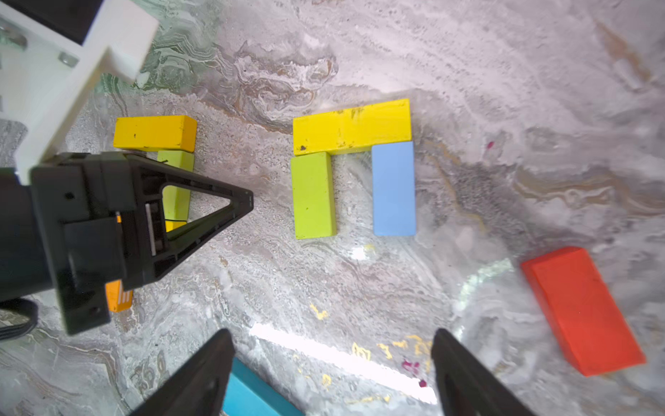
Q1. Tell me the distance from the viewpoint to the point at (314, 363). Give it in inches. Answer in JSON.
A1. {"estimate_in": 7.5}

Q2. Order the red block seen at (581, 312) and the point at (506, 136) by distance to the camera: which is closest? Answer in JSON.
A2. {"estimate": "red block seen at (581, 312)"}

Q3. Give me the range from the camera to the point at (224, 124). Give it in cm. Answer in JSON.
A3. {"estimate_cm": 22.8}

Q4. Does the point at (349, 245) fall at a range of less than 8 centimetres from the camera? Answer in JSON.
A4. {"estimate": false}

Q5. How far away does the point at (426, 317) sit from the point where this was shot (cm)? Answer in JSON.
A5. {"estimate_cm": 17.1}

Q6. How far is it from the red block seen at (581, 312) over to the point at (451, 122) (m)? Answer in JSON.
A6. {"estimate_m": 0.130}

